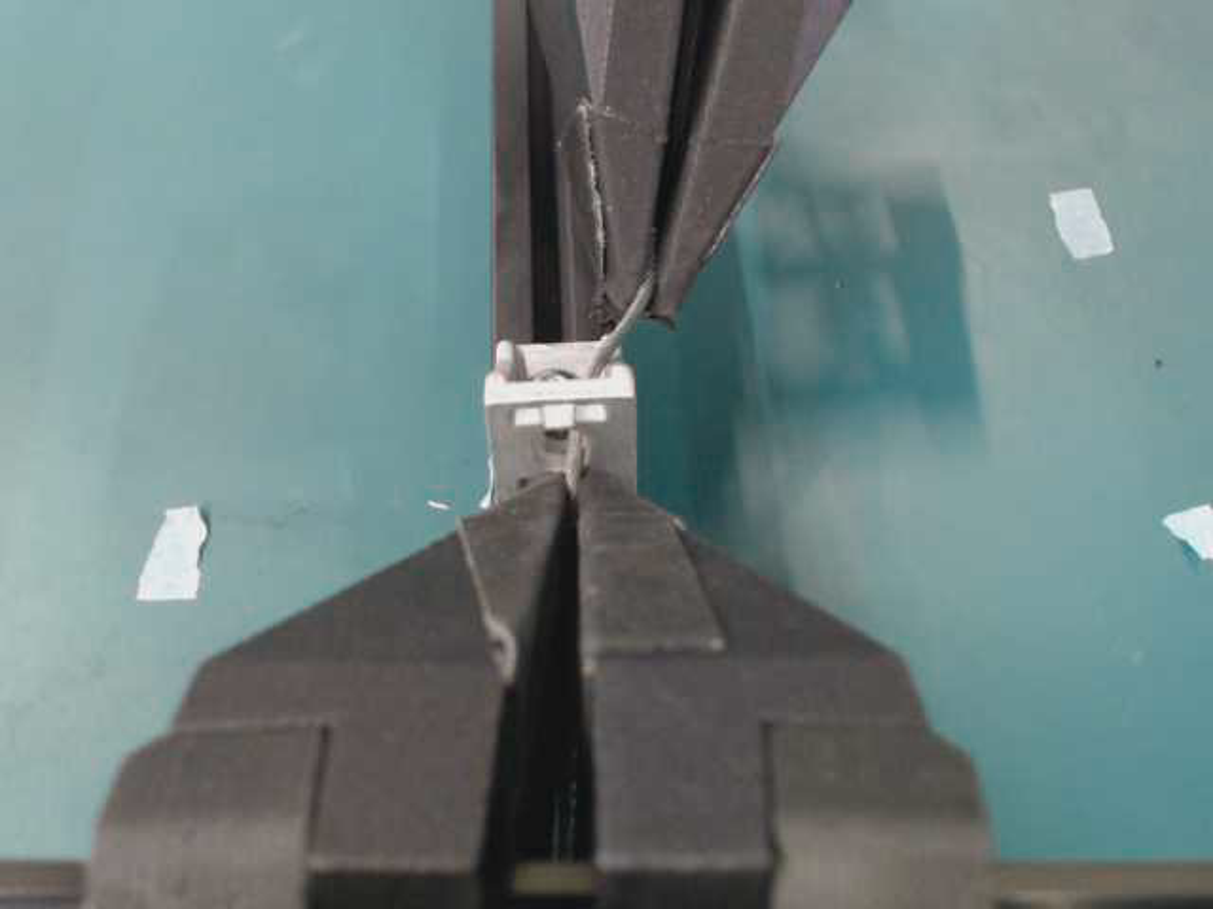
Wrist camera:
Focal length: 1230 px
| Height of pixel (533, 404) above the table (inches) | 2.5 |
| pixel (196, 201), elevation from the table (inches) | 0.0 |
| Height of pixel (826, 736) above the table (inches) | 5.1 |
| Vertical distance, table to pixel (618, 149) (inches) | 3.0 |
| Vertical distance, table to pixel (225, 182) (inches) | 0.0 |
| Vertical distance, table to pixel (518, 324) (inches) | 1.5 |
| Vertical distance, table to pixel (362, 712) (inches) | 5.1 |
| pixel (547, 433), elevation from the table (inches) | 2.2 |
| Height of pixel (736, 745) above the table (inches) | 5.1 |
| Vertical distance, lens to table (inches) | 7.5 |
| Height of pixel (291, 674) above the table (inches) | 5.1 |
